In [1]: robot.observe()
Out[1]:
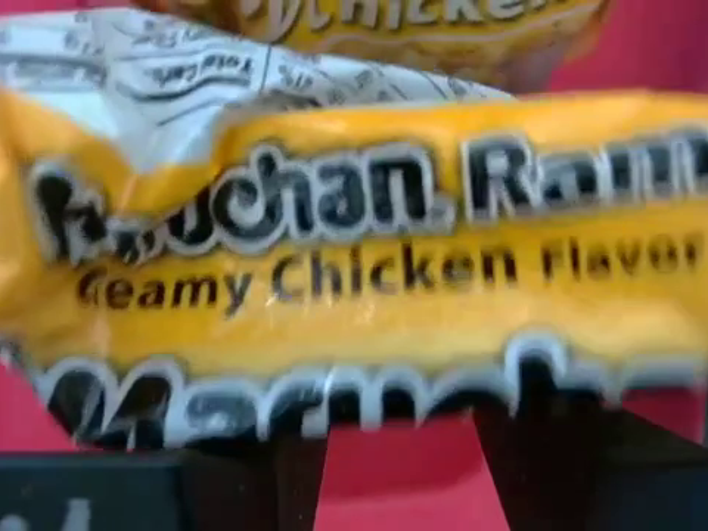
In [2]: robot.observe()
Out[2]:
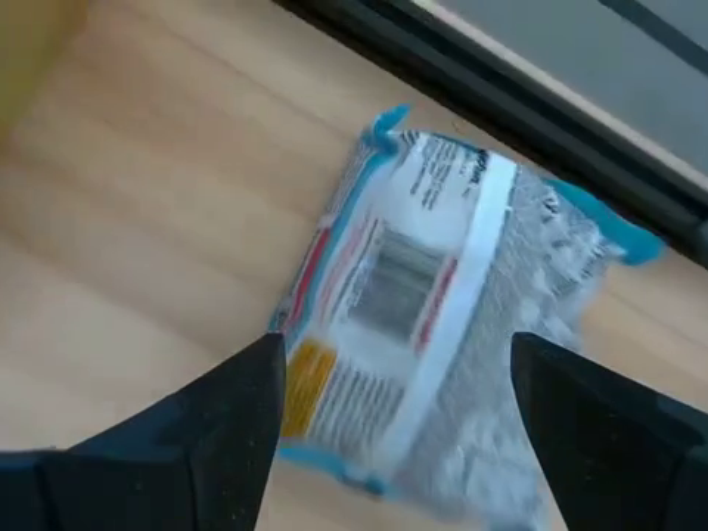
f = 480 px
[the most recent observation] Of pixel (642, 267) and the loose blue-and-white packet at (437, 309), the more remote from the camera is pixel (642, 267).
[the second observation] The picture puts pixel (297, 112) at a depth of 19.9 centimetres.
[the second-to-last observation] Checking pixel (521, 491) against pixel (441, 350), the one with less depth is pixel (441, 350).
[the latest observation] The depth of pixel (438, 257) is 15.6 centimetres.
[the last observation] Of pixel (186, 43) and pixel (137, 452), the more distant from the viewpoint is pixel (186, 43).
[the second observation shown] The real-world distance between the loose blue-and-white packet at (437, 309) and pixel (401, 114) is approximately 9.3 centimetres.
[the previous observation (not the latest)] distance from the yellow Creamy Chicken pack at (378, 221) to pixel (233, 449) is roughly 3.1 centimetres
